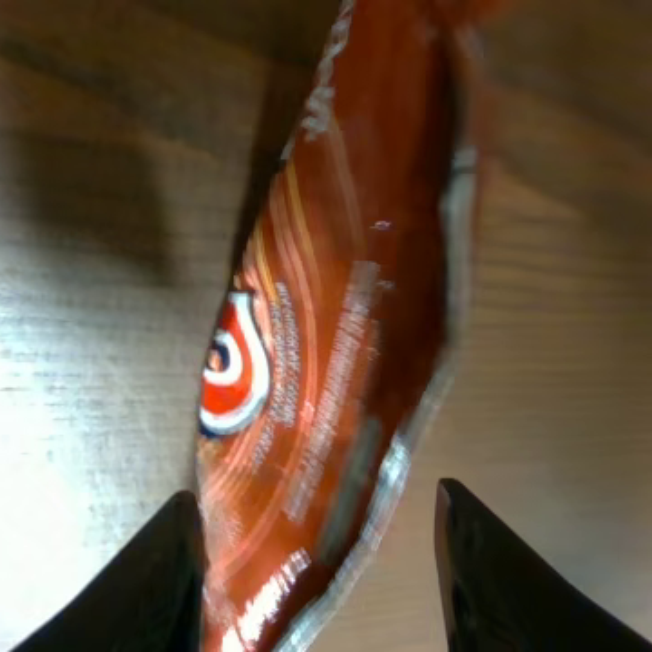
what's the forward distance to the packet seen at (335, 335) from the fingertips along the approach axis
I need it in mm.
29 millimetres
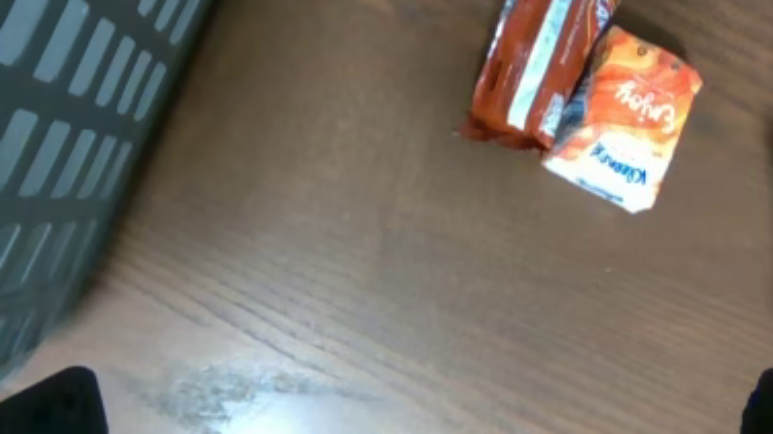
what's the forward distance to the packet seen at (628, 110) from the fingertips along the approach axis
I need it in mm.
215 millimetres
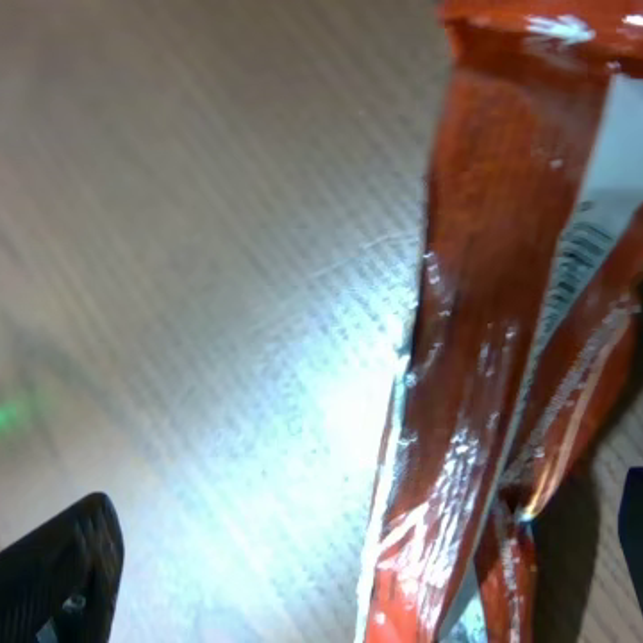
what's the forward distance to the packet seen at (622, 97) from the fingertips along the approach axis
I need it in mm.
8 millimetres
